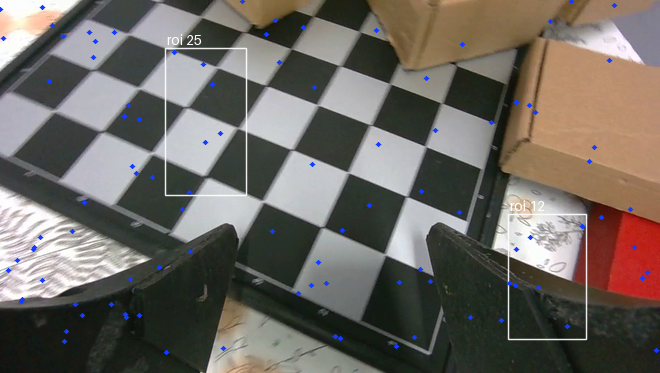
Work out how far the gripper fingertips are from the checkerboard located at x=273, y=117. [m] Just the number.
0.092
